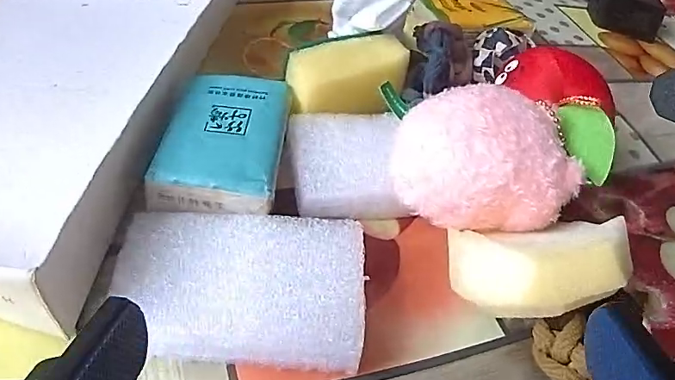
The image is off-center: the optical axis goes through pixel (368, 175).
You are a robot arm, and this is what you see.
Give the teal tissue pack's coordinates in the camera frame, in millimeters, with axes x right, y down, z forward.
(-58, -6, 204)
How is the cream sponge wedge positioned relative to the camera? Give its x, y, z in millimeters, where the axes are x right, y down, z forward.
(54, 33, 159)
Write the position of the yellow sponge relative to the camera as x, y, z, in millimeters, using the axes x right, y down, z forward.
(-8, -41, 242)
